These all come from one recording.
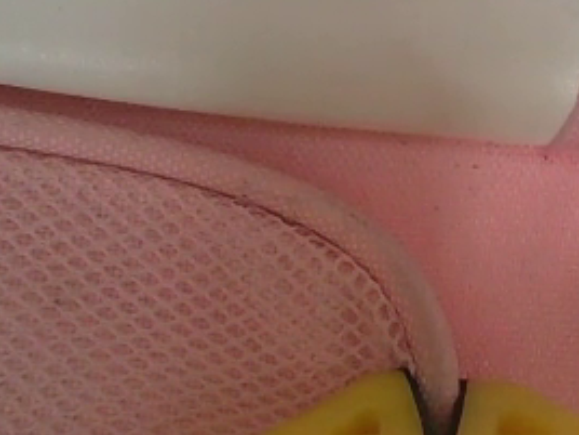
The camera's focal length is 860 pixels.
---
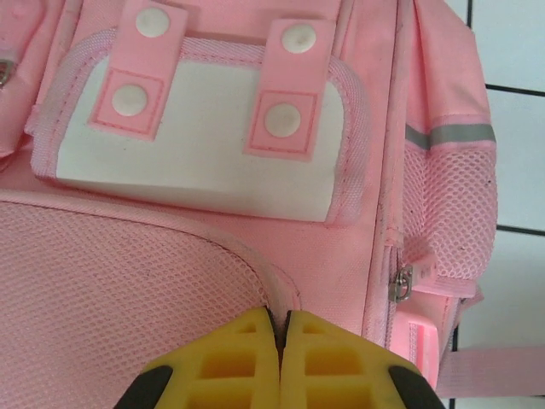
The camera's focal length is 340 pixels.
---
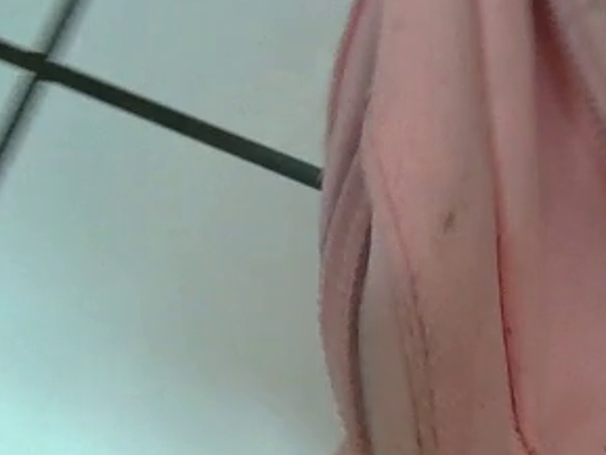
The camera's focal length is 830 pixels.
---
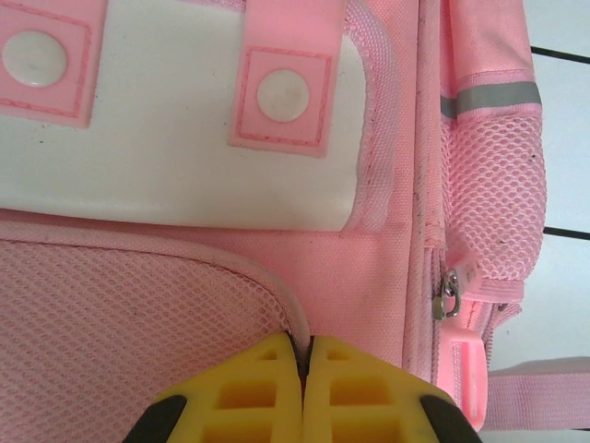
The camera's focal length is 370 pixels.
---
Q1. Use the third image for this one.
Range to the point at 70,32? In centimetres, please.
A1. Its depth is about 17.1 cm.

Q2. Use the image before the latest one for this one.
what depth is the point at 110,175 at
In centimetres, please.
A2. Approximately 16.3 cm.

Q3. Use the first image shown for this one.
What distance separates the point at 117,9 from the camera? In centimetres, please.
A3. Roughly 9.7 cm from the viewpoint.

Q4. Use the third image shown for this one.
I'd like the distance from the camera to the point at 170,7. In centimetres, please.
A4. It's about 16.9 cm away.

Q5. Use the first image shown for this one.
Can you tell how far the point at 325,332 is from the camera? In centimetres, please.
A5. About 9.9 cm from the camera.

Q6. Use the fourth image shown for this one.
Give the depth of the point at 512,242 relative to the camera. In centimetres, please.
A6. About 13.8 cm.

